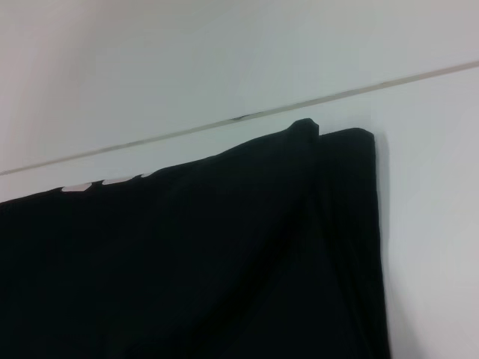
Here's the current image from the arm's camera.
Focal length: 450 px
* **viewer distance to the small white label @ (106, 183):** 0.40 m
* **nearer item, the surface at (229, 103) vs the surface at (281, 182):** the surface at (281, 182)
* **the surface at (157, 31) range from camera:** 0.53 m
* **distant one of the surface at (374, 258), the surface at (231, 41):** the surface at (231, 41)
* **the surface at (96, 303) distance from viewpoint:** 0.32 m
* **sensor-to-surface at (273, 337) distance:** 0.26 m
